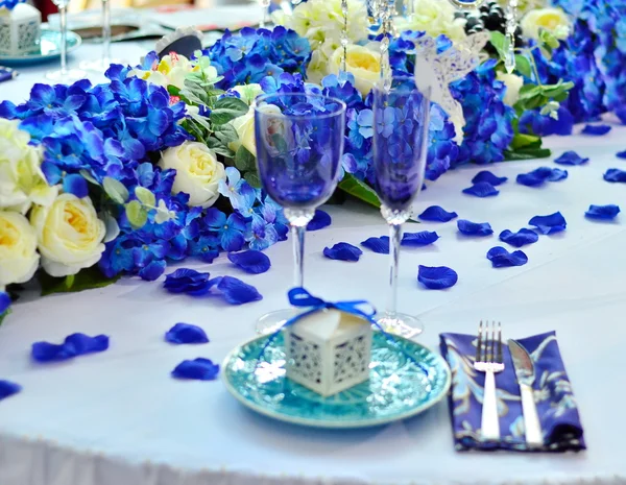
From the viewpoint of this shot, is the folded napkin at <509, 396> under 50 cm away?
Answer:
nope
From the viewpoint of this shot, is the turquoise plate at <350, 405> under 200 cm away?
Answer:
yep
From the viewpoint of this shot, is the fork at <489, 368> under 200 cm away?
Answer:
yep
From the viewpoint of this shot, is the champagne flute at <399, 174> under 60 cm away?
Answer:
nope
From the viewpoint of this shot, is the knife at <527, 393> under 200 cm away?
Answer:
yep
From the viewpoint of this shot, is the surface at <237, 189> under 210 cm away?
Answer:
yep
